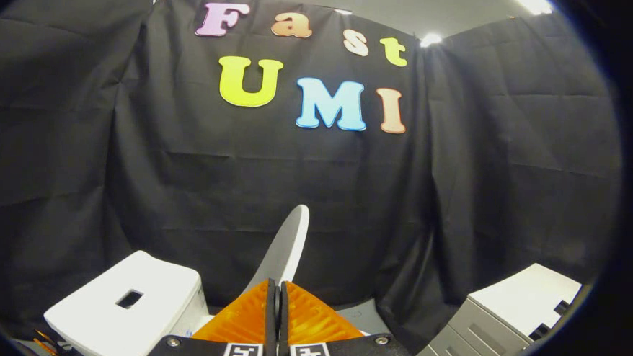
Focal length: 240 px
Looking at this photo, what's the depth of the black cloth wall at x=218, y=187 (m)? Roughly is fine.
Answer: 1.04m.
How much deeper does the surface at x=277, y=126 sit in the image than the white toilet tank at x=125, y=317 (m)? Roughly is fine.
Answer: 0.92m.
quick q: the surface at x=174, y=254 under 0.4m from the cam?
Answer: No.
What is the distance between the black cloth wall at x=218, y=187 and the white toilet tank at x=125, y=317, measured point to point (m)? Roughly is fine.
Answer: 0.87m.
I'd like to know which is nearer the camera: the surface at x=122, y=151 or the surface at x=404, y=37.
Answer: The surface at x=122, y=151.
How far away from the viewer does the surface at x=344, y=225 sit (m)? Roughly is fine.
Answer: 1.26m.
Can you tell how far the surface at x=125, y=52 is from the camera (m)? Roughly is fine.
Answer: 0.72m.
